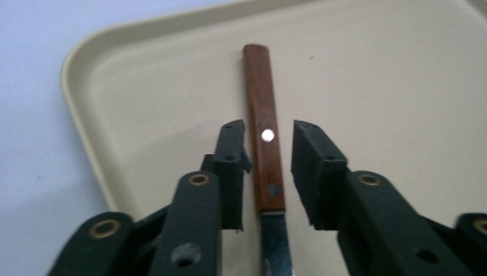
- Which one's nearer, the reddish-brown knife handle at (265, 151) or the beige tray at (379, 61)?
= reddish-brown knife handle
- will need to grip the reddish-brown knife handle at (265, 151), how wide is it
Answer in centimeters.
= 1.3
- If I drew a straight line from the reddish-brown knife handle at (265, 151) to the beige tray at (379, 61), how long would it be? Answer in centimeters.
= 13.8
